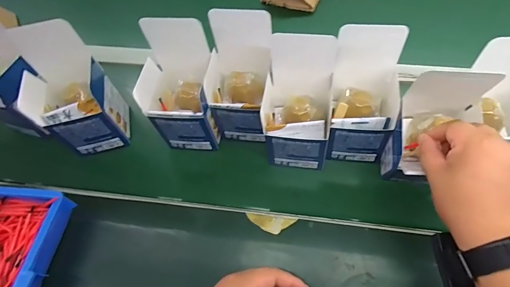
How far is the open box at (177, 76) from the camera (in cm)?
46.0
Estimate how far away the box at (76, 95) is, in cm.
45.4
